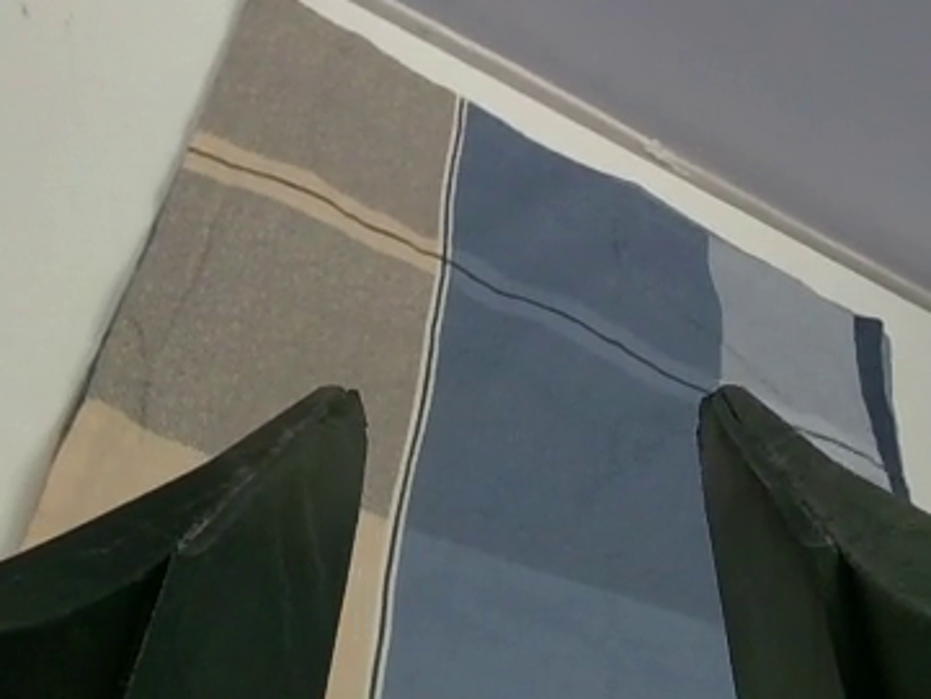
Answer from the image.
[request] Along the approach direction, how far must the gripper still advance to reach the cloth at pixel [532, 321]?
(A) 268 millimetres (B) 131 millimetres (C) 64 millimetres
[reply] A
